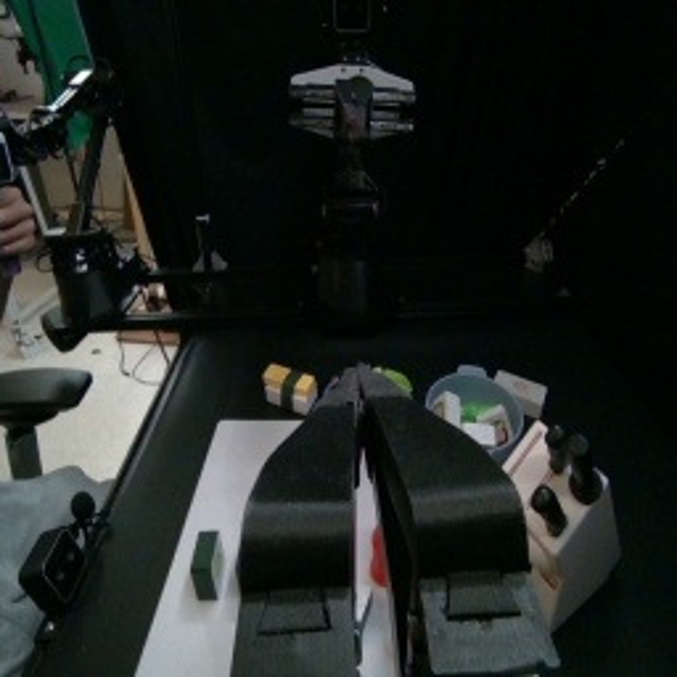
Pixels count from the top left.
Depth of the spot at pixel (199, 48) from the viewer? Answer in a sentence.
The camera depth at the spot at pixel (199, 48) is 73.0 centimeters.
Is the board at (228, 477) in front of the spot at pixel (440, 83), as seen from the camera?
Yes
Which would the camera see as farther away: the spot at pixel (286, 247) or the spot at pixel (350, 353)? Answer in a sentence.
Comparing how far the spot at pixel (286, 247) and the spot at pixel (350, 353) are from the camera, the farther is the spot at pixel (286, 247).
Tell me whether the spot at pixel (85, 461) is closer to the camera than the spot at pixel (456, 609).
No
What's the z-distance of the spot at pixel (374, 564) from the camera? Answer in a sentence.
The z-distance from the camera to the spot at pixel (374, 564) is 43.0 centimeters.
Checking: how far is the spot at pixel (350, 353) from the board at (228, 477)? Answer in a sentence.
The distance of the spot at pixel (350, 353) from the board at (228, 477) is about 29.1 centimeters.
